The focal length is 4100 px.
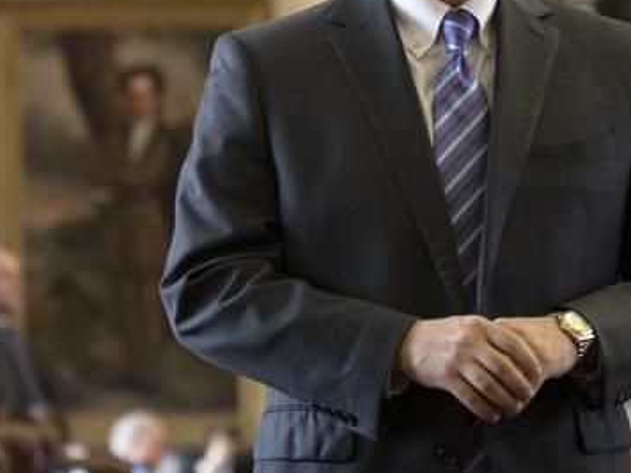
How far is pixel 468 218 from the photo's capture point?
539cm

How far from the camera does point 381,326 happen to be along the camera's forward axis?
197 inches

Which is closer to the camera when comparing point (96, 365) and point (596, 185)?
point (596, 185)

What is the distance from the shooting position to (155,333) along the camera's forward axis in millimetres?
18823

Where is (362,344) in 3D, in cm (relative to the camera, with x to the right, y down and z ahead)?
(6, 13, 499)

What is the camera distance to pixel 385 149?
535 centimetres

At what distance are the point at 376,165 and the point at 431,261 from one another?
15cm

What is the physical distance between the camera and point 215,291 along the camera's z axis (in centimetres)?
523

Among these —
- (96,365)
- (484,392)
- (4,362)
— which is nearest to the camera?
(484,392)

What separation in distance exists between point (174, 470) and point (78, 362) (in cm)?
112

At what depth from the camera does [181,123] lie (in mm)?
18817

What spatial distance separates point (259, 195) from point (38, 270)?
13558 millimetres

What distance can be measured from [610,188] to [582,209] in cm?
8

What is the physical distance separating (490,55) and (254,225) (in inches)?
20.1

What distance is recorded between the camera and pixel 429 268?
17.4 ft

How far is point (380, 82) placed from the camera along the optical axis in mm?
5454

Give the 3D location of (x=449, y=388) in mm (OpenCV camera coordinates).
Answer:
(159, 182, 4888)

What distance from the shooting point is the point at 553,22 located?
5684mm

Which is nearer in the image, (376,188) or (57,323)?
(376,188)

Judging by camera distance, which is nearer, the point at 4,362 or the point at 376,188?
the point at 376,188

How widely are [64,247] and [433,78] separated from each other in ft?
43.8

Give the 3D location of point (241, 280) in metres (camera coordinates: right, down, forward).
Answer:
(-0.09, 0.06, 5.20)

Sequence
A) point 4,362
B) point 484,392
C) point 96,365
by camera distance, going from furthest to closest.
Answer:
1. point 96,365
2. point 4,362
3. point 484,392
